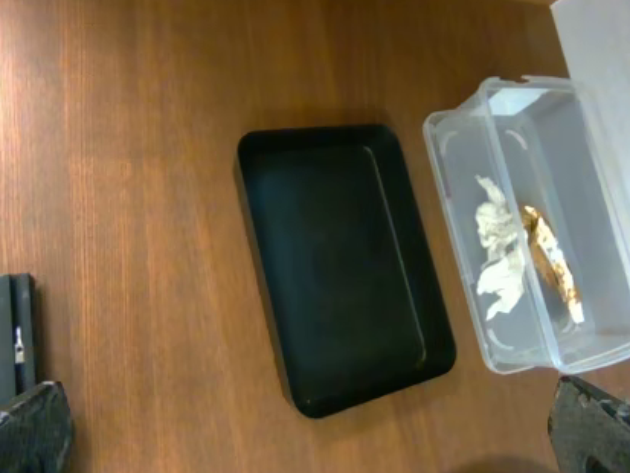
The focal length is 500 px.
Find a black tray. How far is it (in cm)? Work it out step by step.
Position in the image: (363, 337)
Opposite edges: (307, 129), (378, 396)
Size in pixels = √((378 − 307)² + (396 − 129)²) = 276 px
Physical size ≈ 28.1 cm
Depth = focal length × physical size / size in pixels = 500 × 28.1 / 276 = 50.9 cm
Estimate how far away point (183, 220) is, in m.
0.460
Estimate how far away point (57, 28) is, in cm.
45.5
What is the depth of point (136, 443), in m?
0.400
